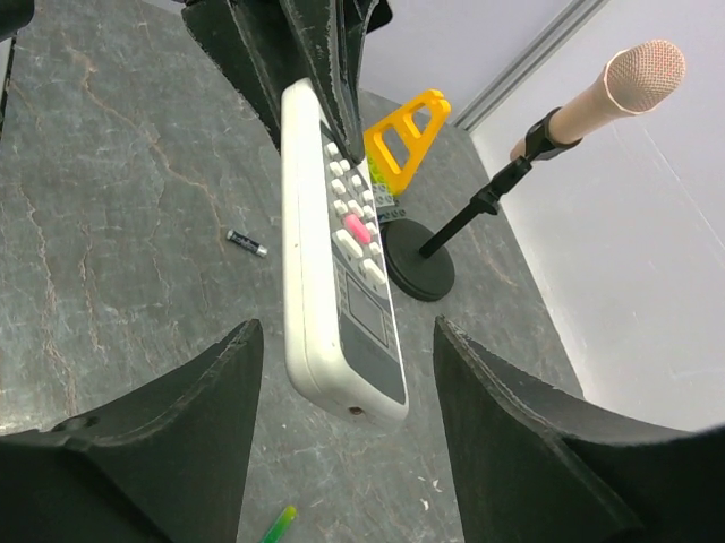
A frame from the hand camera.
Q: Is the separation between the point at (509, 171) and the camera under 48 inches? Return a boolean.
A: true
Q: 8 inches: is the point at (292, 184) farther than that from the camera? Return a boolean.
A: false
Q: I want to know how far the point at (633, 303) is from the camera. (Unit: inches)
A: 27.3 inches
